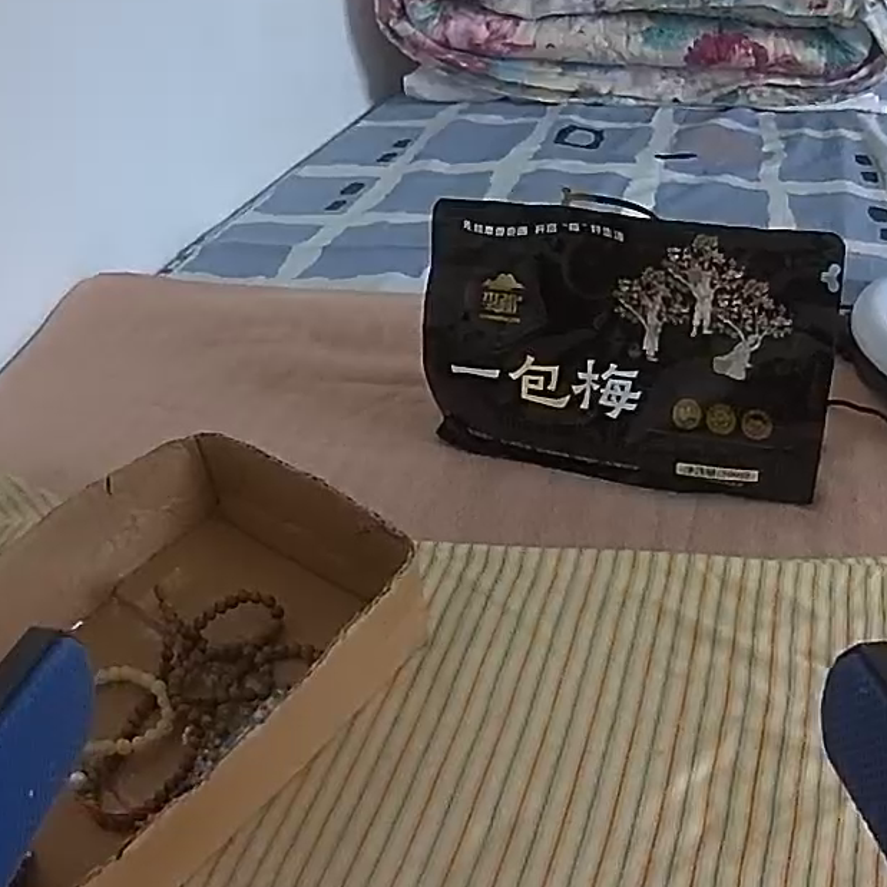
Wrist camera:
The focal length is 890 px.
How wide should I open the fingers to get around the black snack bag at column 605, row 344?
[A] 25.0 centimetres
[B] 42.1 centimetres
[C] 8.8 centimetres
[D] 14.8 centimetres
[D] 14.8 centimetres
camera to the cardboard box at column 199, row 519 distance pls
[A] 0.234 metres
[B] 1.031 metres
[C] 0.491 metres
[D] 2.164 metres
[C] 0.491 metres
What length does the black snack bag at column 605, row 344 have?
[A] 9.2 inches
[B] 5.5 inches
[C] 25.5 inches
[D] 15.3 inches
[A] 9.2 inches
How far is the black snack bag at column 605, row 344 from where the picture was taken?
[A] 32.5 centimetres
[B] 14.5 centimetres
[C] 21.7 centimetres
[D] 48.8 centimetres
[D] 48.8 centimetres
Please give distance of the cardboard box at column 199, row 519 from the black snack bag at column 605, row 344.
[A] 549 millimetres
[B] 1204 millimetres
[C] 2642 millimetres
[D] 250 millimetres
[D] 250 millimetres
